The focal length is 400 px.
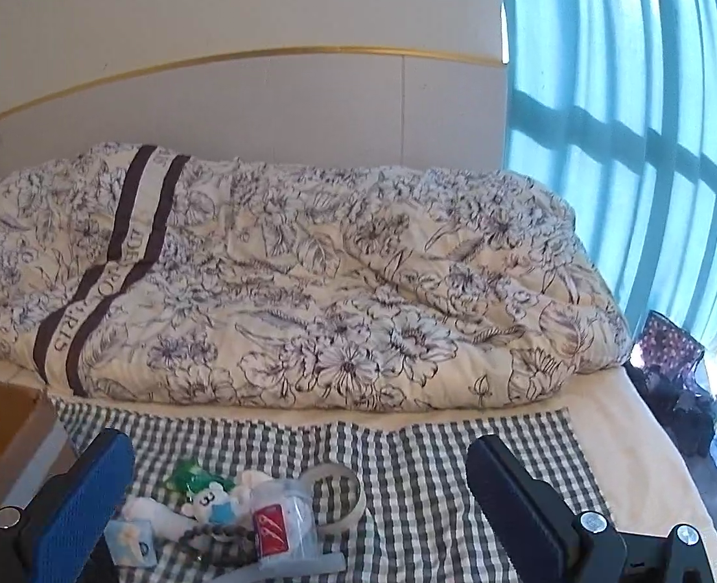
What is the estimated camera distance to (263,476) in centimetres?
40.3

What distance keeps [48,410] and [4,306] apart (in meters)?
0.488

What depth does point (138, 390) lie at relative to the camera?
52.9cm

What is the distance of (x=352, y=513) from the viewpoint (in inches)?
14.62

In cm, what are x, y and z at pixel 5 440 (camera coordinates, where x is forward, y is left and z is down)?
(36.0, 47.9, 20.0)

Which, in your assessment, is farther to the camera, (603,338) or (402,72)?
(402,72)

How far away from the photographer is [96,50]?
982 mm

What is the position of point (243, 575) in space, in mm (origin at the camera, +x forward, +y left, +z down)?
(312, 105, 282)

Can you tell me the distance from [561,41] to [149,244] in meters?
1.408

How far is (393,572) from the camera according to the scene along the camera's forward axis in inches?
12.97

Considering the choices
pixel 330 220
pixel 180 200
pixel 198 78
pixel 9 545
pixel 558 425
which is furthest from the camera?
pixel 198 78

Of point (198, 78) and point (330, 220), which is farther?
point (198, 78)

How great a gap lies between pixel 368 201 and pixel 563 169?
872mm

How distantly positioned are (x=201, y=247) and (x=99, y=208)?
0.260 meters

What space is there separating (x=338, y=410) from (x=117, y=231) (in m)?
0.618

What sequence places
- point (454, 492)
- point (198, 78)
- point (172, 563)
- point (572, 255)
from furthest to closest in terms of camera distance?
point (198, 78)
point (572, 255)
point (454, 492)
point (172, 563)

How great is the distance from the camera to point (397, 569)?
1.093ft

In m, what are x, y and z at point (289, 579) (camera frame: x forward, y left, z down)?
(0.321, 0.059, 0.287)

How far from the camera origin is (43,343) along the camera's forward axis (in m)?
0.543

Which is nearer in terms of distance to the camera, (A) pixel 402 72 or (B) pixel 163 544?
(B) pixel 163 544

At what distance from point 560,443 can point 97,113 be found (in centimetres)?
155.1

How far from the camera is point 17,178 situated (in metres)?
0.731

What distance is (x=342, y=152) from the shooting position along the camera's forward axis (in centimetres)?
116.7
